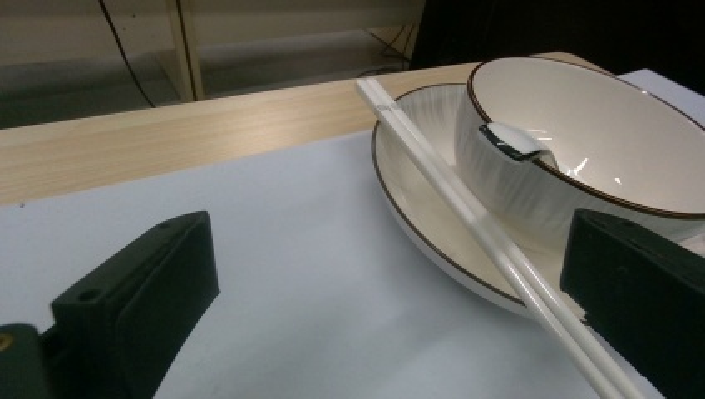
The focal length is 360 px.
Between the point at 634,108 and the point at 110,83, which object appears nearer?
the point at 634,108

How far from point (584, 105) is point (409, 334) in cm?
15.5

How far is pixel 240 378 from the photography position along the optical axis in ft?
0.43

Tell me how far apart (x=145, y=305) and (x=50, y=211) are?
15.1 centimetres

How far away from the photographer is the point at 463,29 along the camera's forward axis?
125.7 cm

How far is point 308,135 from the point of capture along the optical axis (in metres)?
0.28

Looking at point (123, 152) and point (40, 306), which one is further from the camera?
point (123, 152)

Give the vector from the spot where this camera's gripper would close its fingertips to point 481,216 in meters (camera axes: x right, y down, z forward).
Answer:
(0.046, 0.000, 0.042)

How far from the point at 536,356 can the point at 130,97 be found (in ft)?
4.94

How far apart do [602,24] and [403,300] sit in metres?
1.15

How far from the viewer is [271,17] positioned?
1.33 meters

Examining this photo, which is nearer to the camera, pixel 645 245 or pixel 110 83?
pixel 645 245

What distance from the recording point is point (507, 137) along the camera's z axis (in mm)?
108

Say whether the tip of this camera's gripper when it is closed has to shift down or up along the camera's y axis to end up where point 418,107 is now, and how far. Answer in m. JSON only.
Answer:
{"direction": "up", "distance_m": 0.068}

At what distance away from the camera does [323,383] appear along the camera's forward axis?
0.14 metres

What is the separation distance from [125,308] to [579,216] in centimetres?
9.5

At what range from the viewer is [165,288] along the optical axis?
0.226 ft

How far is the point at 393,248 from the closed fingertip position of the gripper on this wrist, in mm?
74

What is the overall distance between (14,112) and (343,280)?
1.51 meters

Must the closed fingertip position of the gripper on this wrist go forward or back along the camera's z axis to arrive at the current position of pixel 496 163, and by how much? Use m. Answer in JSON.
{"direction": "forward", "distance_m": 0.027}

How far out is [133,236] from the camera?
6.57 inches

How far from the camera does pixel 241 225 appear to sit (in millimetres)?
181

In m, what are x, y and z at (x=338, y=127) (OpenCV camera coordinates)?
(-0.012, -0.059, 0.292)

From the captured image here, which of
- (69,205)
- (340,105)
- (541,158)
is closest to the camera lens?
(541,158)

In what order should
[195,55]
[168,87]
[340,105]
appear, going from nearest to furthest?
[340,105] → [195,55] → [168,87]

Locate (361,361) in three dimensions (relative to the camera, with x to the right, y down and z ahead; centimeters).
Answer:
(0.3, 6.5, 14.4)

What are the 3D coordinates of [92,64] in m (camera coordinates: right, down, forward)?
(-1.002, -0.522, 1.375)
